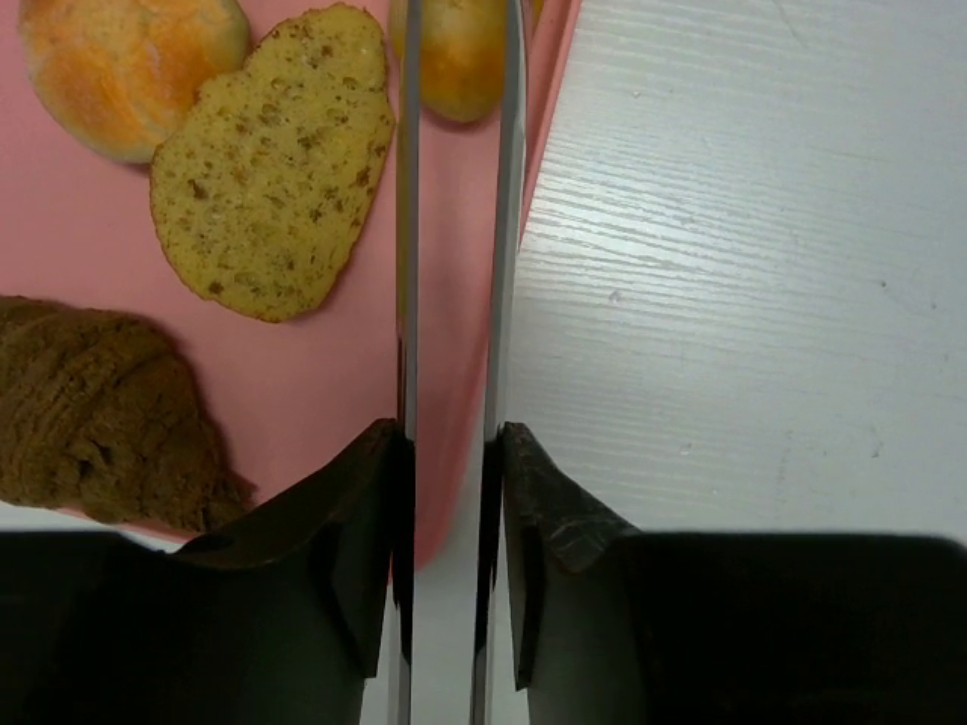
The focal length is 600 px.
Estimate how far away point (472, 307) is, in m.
0.210
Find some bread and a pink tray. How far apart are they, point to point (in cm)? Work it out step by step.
Bread: at (263, 185), depth ~ 18.0 cm
Pink tray: at (293, 388), depth ~ 21.9 cm
Offset in the image plane ~ 6.3 cm
Depth offset = 21.9 - 18.0 = 3.9 cm
Distance = sqrt(offset in the image plane**2 + depth offset**2) = sqrt(6.3**2 + 3.9**2) = 7.4 cm
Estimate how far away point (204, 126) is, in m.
0.171
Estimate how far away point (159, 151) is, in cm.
16.9
